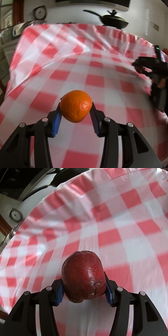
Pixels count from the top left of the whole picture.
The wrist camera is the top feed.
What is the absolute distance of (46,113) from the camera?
147 mm

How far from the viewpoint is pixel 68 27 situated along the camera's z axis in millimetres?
410

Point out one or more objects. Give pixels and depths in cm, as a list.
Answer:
- blurred checked worktop [89,80]: 24.4 cm
- orange [76,106]: 9.0 cm

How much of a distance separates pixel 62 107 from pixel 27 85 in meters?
0.186

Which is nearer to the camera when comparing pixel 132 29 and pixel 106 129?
pixel 106 129

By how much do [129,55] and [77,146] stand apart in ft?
1.849

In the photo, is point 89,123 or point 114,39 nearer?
point 89,123

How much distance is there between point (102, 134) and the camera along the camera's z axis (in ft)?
0.217

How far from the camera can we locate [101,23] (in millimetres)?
800

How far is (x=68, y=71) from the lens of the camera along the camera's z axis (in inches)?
10.74

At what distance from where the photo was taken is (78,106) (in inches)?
3.55

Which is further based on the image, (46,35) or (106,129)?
(46,35)

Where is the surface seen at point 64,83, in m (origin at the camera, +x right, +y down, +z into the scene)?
(-0.056, -0.003, 0.225)

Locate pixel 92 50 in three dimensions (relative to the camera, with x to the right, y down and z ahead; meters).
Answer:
(0.057, -0.207, 0.460)

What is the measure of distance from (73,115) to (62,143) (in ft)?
0.241

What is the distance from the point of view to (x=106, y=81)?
0.248 m

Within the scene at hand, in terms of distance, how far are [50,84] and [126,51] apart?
0.504m

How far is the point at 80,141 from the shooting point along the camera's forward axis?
0.114 metres
